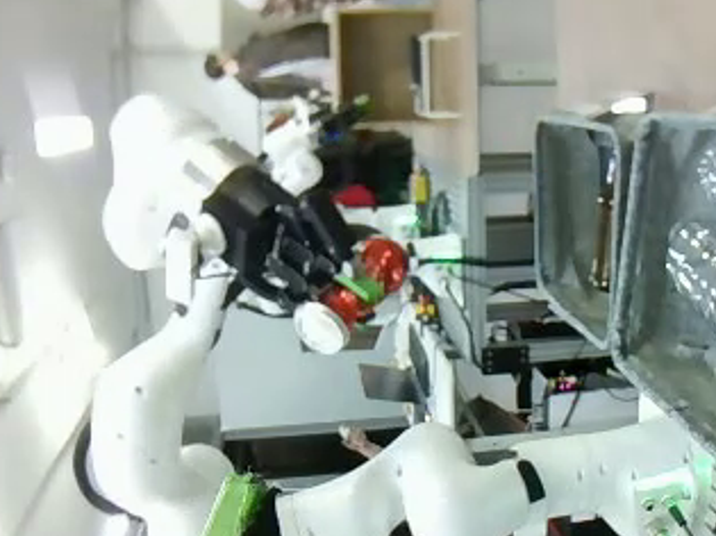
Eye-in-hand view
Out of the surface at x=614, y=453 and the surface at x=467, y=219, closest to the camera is the surface at x=614, y=453.
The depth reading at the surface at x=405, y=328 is 3.00 m.
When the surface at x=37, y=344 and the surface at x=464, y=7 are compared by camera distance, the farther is the surface at x=37, y=344.
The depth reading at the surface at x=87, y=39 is 4.59 m.
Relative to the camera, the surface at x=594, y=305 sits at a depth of 0.92 m.
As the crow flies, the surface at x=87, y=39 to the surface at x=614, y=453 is 4.35 m.
